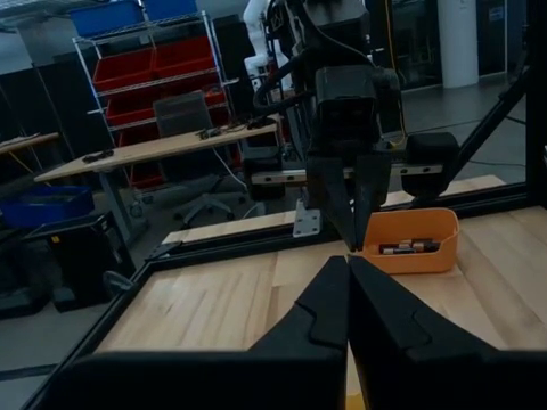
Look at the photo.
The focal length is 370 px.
From where this photo was taken, how far away is the spot at x=359, y=363? I need it in feet.
0.3
the camera and the spot at x=302, y=334 more than 0.1 feet apart?
yes
What distance is the spot at x=9, y=357 from the camera at? I need it in feet.
7.1
How far from the camera would you say the spot at x=41, y=167 is? I need it in feet.
12.9
